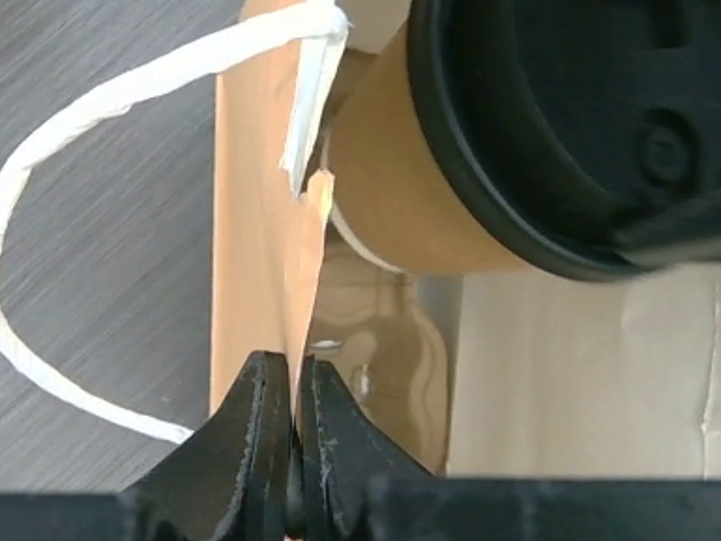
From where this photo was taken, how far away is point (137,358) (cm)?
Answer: The depth is 40.3 cm.
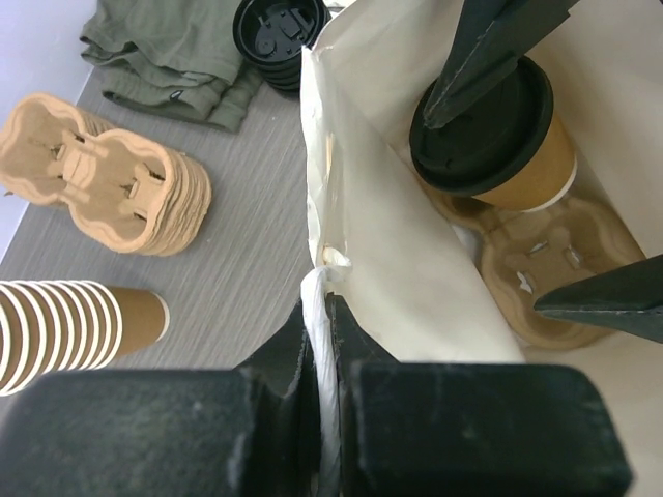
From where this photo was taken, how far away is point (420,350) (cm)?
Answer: The depth is 20.7 cm.
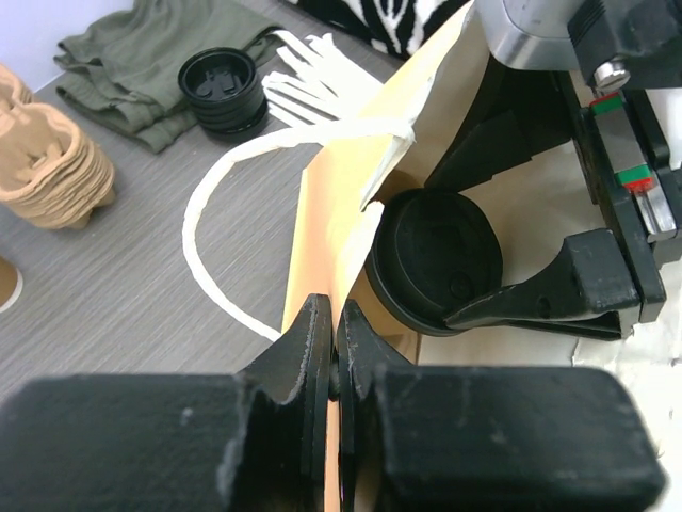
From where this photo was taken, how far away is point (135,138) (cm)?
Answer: The depth is 53.0 cm.
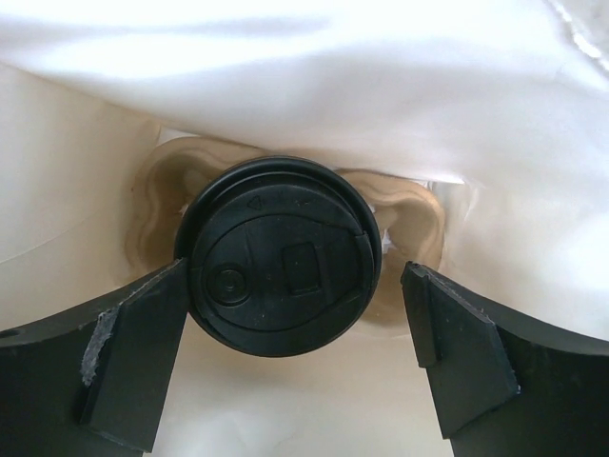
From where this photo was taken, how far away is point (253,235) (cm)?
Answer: The depth is 14.6 cm.
